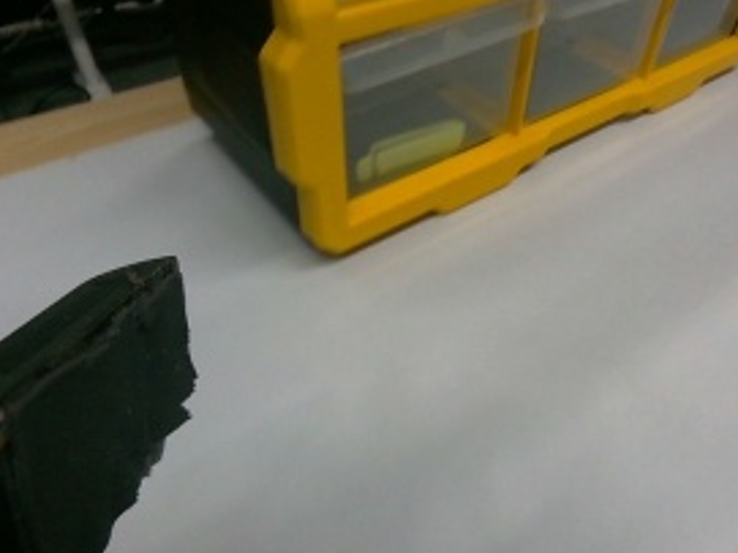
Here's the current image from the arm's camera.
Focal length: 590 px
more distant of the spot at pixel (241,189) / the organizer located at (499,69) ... the spot at pixel (241,189)
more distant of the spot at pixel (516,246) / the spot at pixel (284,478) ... the spot at pixel (516,246)
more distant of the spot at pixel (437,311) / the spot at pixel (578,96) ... the spot at pixel (578,96)
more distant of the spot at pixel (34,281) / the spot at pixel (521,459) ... the spot at pixel (34,281)
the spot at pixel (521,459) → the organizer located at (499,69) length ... 18.9 centimeters
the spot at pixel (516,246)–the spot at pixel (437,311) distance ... 6.3 centimeters
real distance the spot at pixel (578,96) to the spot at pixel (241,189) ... 20.9 centimeters
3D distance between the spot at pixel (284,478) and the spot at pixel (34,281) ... 16.1 centimeters
